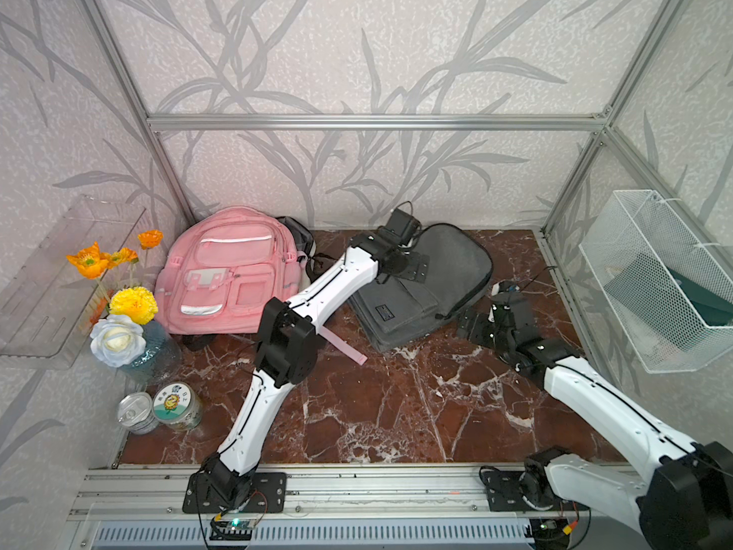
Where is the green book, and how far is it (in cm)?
(708, 307), 64.1 cm
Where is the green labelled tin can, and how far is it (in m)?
(177, 404), 0.786 m
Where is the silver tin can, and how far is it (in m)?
(135, 410), 0.809 m
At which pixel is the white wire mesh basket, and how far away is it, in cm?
(684, 314), 62.0 cm
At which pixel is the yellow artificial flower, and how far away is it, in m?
(138, 303), 0.683 m
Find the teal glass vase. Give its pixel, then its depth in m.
(162, 352), 0.859 m
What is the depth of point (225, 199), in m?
1.183
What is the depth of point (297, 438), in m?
0.823
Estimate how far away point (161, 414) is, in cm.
77.7
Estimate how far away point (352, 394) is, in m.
0.887
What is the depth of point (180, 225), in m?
1.192
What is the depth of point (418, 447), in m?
0.812
